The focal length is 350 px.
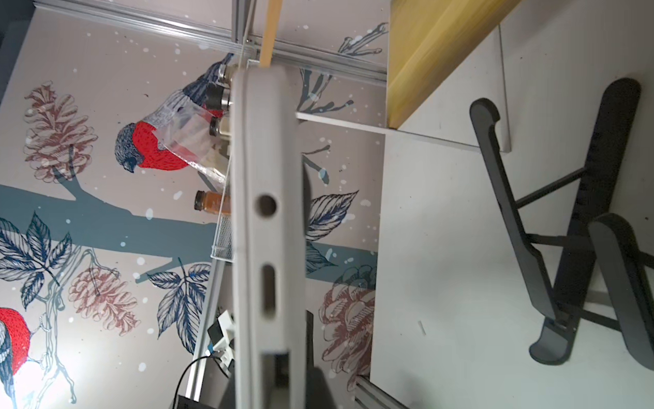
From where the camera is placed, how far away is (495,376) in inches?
17.96

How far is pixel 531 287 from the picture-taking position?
377 millimetres

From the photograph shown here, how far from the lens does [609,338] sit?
343 mm

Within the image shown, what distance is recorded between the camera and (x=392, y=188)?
2.661ft

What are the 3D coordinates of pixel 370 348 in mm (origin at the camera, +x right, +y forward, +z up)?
(95, 860, -314)

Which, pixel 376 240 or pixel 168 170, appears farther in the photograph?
pixel 376 240

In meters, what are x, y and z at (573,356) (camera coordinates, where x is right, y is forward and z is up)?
(0.225, 0.371, -0.131)

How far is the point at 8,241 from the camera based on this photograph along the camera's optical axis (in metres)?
0.66

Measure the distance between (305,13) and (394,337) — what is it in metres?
0.70

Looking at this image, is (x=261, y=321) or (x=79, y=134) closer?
(x=261, y=321)

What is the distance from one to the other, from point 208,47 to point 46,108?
0.42 m

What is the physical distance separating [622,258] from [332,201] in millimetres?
669

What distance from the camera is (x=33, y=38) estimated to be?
2.453 feet

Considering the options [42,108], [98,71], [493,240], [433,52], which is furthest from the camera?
[98,71]

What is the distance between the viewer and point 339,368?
2.752 ft

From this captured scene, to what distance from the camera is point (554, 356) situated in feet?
1.26

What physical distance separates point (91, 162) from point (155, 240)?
233mm

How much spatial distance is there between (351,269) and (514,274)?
467 mm

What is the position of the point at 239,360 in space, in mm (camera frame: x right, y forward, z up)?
(-16, 62, -26)

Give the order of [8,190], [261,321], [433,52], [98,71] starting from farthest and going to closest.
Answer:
1. [98,71]
2. [8,190]
3. [433,52]
4. [261,321]

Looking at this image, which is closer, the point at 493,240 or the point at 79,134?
the point at 493,240

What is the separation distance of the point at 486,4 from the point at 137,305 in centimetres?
78.6

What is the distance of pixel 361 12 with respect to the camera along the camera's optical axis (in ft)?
2.68
